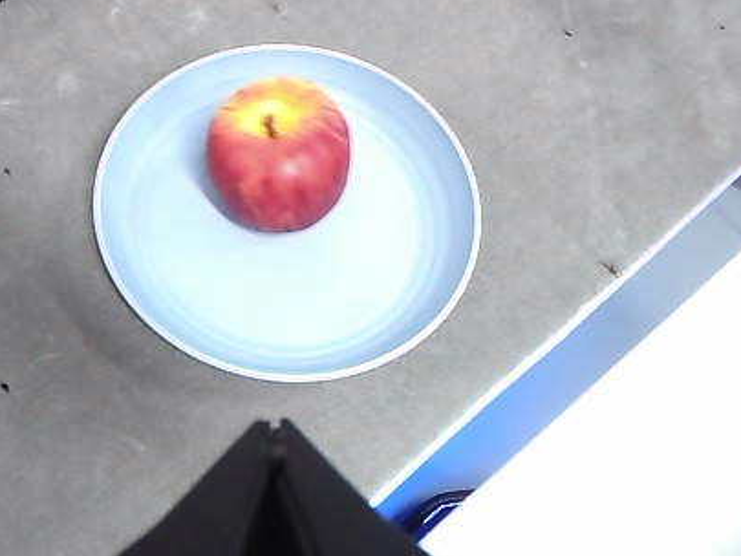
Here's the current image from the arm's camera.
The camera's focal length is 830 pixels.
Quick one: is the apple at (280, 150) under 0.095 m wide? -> Yes.
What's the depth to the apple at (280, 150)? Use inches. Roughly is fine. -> About 16 in.
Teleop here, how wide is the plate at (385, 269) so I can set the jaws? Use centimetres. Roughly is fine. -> About 20 cm.
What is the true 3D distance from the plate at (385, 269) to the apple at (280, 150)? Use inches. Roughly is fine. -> About 3 in.
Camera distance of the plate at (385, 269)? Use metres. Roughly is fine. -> About 0.43 m.
